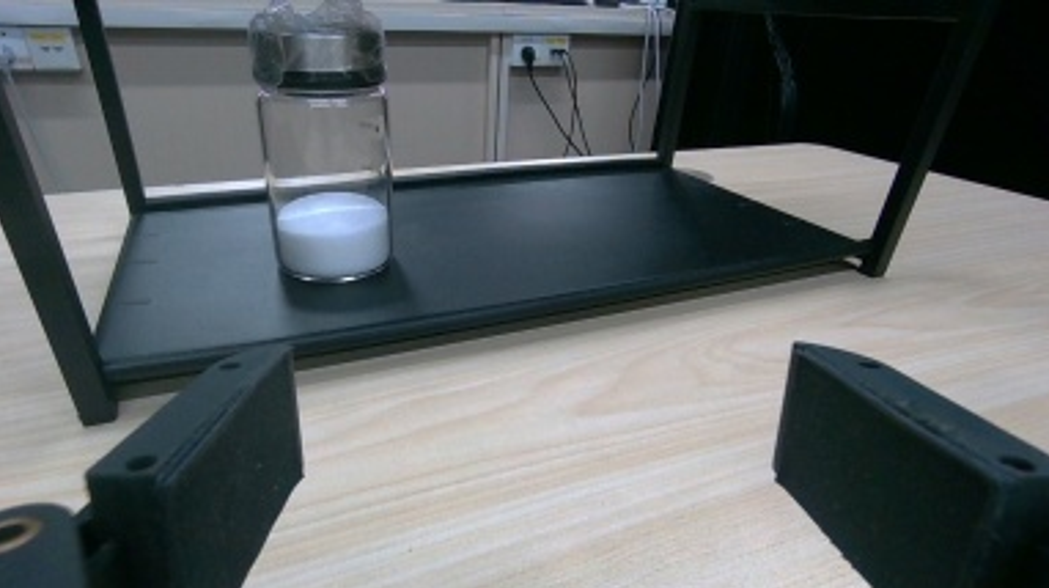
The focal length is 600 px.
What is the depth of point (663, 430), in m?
0.210
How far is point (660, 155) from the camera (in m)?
0.487
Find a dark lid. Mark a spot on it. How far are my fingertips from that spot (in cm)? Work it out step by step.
Where the fingertips would meet: at (539, 369), depth ≈ 11.4 cm
Dark lid: at (330, 56), depth ≈ 23.5 cm
Ahead = object depth - fingertip depth = 23.5 - 11.4 = 12.1 cm
Right of the fingertips ≈ -7.2 cm
Down from the fingertips ≈ -11.6 cm
Total distance = √(ahead² + right² + down²) = √(12.1² + (-7.2)² + (-11.6)²) = 18.2 cm
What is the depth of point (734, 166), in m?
0.565
